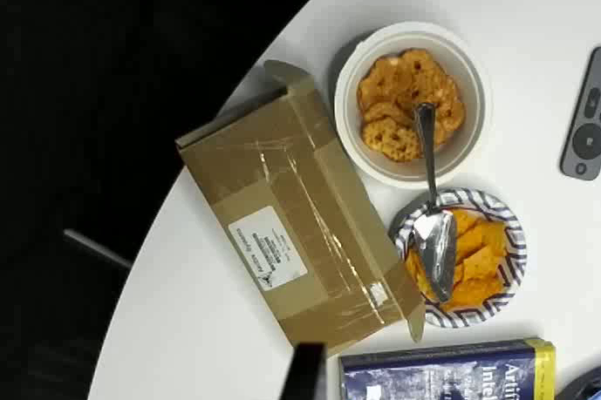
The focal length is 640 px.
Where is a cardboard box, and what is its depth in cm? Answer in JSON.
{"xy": [300, 221], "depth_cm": 62.2}
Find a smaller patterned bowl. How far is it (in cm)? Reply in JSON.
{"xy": [515, 256], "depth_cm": 70.3}
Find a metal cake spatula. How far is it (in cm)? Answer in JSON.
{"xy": [435, 247], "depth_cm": 69.0}
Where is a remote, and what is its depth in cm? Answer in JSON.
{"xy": [597, 111], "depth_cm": 68.9}
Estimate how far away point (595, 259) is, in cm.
73.9
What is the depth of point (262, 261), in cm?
64.1
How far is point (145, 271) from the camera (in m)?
0.69
